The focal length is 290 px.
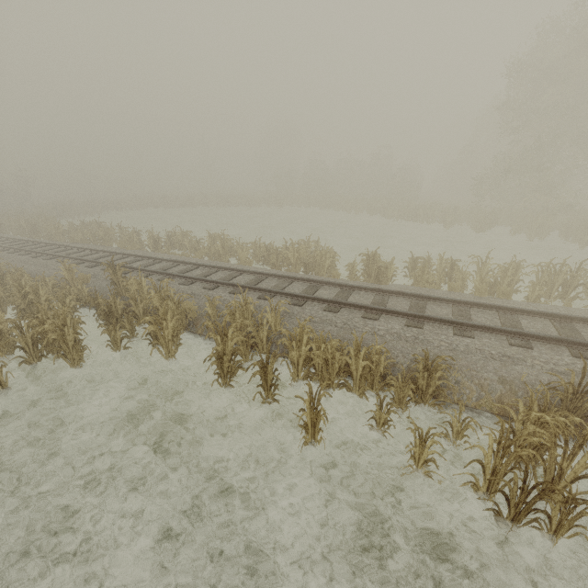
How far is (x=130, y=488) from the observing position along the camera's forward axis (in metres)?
5.27

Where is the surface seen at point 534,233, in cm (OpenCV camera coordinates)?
(1642, -411, 2009)

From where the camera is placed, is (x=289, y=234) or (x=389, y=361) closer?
(x=389, y=361)

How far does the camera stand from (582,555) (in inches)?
166

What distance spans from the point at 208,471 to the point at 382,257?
1588 cm

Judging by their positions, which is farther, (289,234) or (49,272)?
(289,234)

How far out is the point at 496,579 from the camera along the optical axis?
400 centimetres

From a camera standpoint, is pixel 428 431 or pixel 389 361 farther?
pixel 389 361

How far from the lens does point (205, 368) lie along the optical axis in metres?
8.45

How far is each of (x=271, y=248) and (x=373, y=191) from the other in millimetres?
34183

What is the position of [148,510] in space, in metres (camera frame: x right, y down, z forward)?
(-2.43, 3.62, 4.91)

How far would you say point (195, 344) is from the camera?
9.43 meters

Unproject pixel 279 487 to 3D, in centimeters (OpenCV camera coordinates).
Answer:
(-25, 344, 523)

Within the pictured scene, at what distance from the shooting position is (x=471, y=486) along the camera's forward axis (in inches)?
185

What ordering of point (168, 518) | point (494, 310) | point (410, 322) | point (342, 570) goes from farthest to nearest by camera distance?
point (494, 310) → point (410, 322) → point (168, 518) → point (342, 570)

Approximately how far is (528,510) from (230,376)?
5.94m

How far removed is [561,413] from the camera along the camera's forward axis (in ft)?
15.3

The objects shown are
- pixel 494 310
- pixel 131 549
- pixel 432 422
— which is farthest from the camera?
pixel 494 310

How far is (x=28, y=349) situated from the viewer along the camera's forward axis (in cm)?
808
